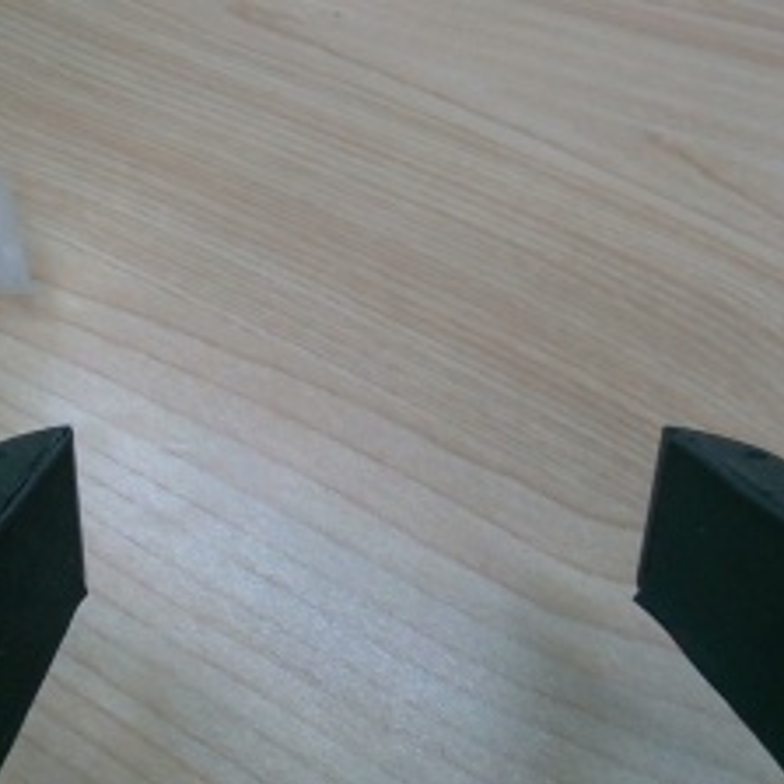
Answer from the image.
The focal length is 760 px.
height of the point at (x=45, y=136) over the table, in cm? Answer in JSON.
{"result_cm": 0.0}
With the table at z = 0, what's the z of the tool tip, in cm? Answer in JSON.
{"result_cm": 2.6}
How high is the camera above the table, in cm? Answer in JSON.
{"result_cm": 12.8}
